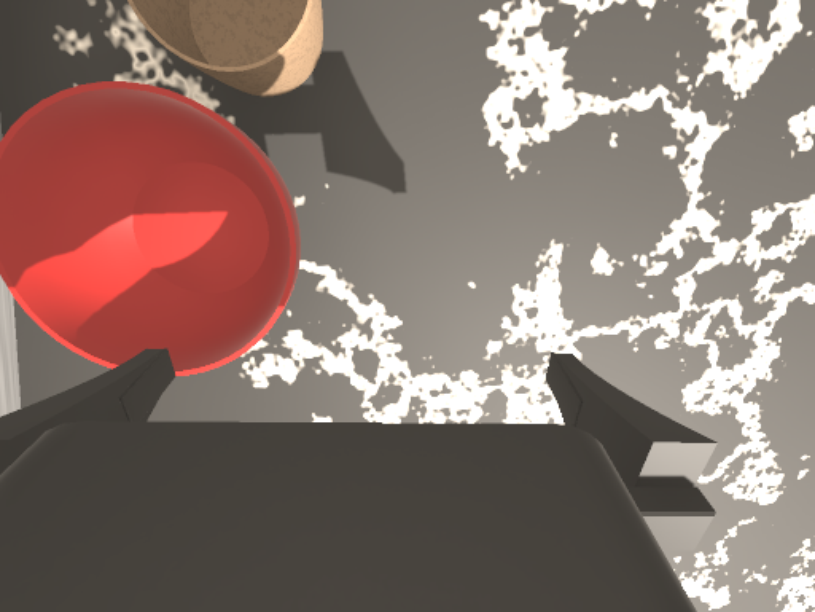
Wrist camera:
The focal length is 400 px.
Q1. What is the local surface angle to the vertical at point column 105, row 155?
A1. 30°.

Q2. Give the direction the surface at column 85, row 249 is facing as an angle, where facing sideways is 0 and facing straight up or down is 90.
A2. 27°.

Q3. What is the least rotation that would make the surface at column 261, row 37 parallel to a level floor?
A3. 0°.

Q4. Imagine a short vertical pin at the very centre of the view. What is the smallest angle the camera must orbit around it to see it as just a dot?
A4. 17°.

